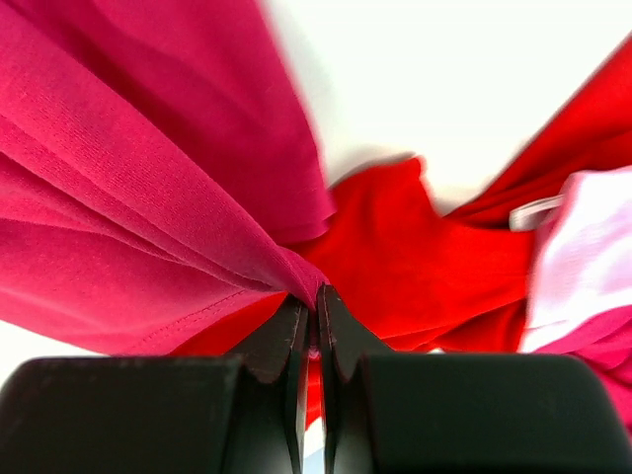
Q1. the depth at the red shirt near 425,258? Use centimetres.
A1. 18 cm

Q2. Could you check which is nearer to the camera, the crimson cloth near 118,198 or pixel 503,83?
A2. the crimson cloth near 118,198

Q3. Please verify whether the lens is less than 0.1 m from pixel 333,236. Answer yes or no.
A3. no

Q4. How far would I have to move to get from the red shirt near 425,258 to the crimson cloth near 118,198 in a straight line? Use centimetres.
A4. 13 cm

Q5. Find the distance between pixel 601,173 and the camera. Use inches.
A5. 6 in

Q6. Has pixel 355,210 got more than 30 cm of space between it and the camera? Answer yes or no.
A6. no

